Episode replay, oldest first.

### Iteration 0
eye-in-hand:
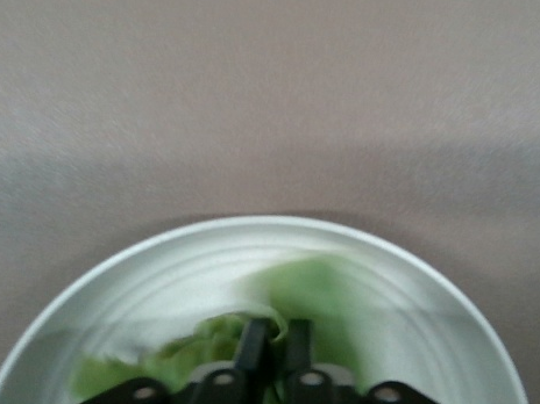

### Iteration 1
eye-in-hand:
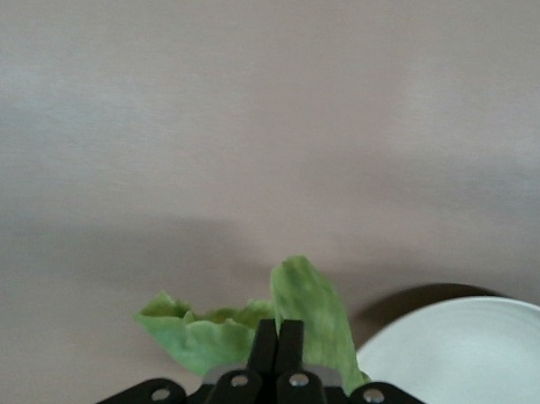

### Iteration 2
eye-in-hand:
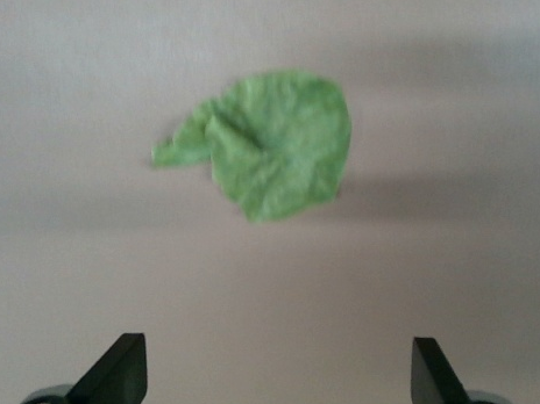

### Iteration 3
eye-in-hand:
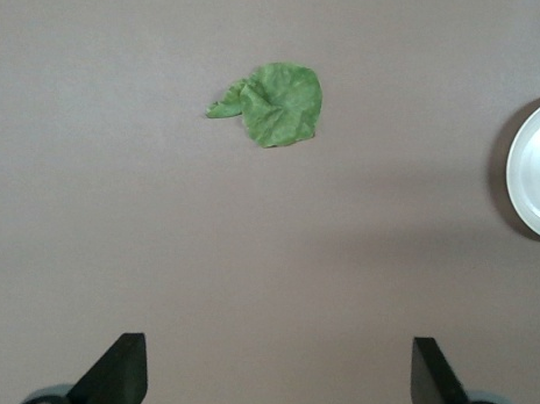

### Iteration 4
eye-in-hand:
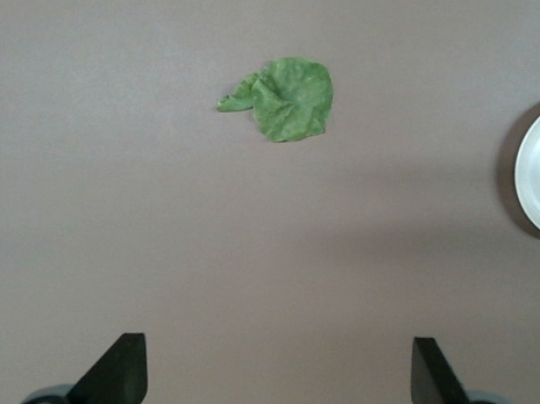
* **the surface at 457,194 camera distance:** 577 mm
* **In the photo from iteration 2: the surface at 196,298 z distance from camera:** 375 mm
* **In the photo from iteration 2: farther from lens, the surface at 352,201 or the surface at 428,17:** the surface at 352,201
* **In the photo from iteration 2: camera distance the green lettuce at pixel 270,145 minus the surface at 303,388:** -76 mm
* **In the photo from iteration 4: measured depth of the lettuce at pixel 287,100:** 557 mm
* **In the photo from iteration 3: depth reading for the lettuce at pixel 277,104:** 558 mm
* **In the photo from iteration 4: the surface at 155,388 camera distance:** 644 mm
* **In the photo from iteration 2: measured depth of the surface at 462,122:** 311 mm
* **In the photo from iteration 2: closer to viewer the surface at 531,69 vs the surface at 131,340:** the surface at 131,340
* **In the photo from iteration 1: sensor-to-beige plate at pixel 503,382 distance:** 288 mm
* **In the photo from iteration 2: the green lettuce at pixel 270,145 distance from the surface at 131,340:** 194 mm
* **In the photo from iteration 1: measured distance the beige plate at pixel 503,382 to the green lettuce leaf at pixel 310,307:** 199 mm
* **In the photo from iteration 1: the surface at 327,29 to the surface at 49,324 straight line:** 263 mm
